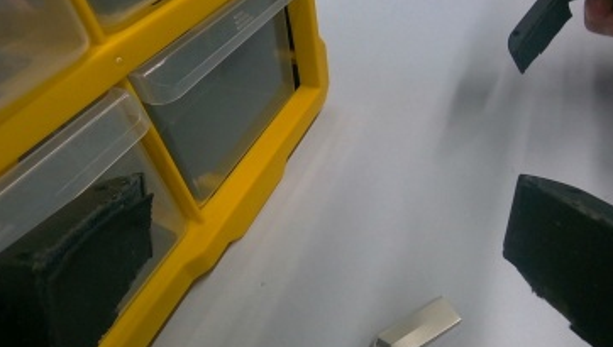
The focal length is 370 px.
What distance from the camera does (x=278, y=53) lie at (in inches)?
8.53

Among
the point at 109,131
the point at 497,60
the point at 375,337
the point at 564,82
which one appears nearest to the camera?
the point at 109,131

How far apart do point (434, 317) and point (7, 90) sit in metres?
0.173

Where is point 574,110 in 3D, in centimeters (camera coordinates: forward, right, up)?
(23.9, 17.3, 4.0)

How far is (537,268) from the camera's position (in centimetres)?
8.1

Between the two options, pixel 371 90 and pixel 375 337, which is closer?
pixel 375 337

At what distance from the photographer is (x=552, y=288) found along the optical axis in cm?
7.9

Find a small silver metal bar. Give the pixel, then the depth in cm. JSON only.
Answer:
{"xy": [417, 339], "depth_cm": 15.8}

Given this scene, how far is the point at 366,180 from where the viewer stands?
0.223m

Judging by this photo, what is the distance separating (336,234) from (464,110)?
13.0 centimetres

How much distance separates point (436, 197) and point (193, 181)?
0.131 m

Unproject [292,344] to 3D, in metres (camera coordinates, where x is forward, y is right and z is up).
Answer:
(0.165, -0.007, -0.076)

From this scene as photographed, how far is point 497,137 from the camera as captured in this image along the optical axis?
0.233 metres

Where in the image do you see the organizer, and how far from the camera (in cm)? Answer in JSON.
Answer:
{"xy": [215, 239], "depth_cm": 17.9}

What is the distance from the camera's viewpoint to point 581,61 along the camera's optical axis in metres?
0.272

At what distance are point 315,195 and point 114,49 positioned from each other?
0.136 m

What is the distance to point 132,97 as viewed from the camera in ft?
0.401

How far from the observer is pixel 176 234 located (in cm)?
17.2

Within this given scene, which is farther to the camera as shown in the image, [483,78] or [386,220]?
[483,78]
